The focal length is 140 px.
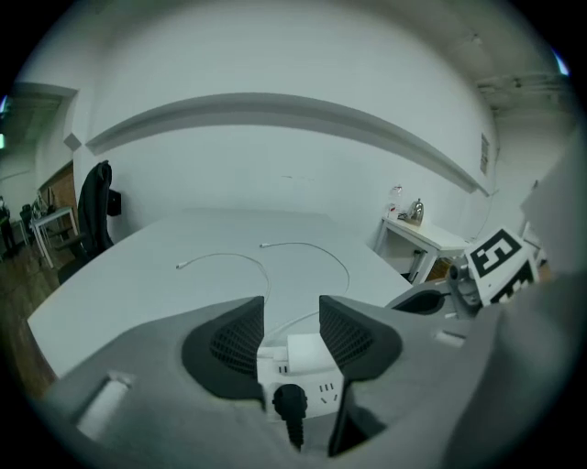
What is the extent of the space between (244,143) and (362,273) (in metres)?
1.039

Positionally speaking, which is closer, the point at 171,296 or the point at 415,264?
the point at 171,296

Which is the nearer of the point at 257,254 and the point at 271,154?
the point at 257,254

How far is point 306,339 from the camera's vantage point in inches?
5.33

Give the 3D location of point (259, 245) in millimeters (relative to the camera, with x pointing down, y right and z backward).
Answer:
(46, -116, -459)

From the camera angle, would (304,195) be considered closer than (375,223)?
Yes

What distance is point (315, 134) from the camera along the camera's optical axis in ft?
2.819

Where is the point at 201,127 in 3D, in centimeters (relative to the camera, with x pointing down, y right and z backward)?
(-77.7, -68.2, -76.6)

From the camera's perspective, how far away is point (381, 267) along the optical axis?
39.3 cm

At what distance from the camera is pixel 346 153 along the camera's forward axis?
91.8 centimetres

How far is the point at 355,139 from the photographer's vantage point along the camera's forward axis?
883 millimetres

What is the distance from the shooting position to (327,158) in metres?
0.923

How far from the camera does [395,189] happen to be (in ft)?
3.349

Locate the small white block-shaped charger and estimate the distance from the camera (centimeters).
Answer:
(305, 353), 11.9 centimeters

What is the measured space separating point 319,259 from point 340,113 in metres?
1.010

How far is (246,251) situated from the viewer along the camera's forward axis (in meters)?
0.417

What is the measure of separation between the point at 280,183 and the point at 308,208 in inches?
10.99

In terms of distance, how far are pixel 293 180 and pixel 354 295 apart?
0.863 meters

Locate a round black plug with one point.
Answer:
(288, 401)
